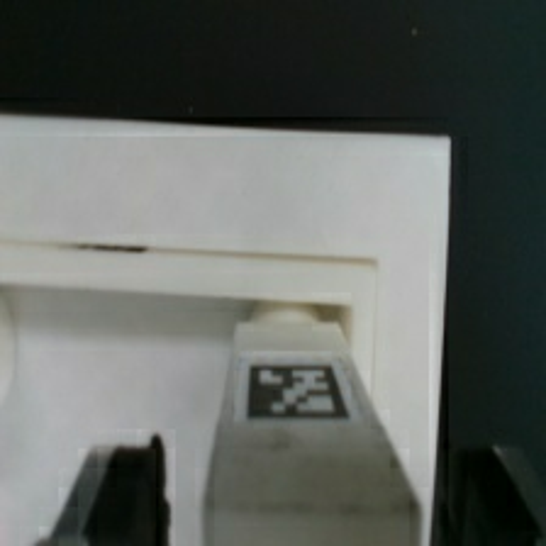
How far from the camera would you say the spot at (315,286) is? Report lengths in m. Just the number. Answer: 0.113
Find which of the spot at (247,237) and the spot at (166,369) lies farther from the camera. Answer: spot at (166,369)
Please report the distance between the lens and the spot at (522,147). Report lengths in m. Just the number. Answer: 0.140
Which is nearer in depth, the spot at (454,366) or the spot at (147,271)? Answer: spot at (147,271)
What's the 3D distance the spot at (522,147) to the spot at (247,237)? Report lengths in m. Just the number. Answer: 0.103
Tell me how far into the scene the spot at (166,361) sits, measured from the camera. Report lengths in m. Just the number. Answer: 0.142
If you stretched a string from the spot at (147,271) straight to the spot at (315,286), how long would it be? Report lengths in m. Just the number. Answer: 0.049
